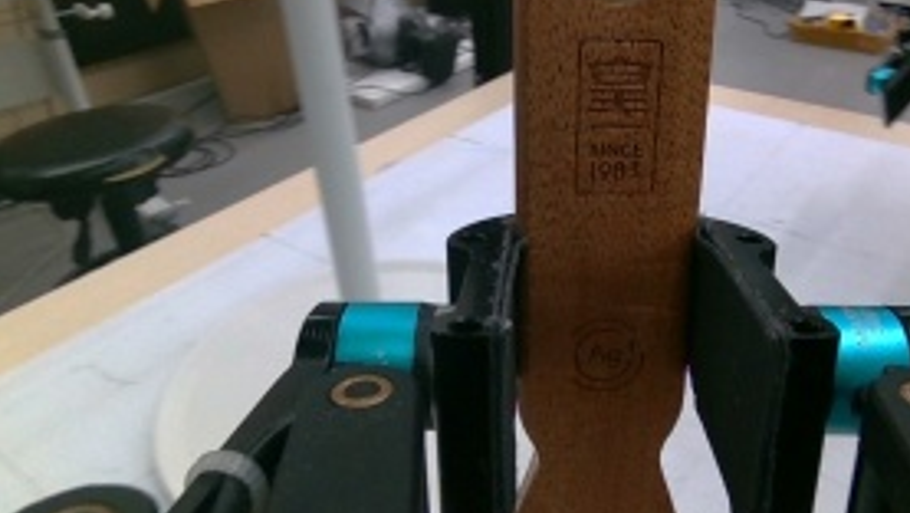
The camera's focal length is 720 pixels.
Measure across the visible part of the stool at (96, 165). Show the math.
Real size ≈ 24.7 cm
Edge pixels: (52, 212), (155, 105)
Size in pixels = sqrt((155 - 52)^2 + (212 - 105)^2) = 149 px
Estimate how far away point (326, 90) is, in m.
0.28
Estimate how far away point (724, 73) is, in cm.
259.9
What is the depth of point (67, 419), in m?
0.35
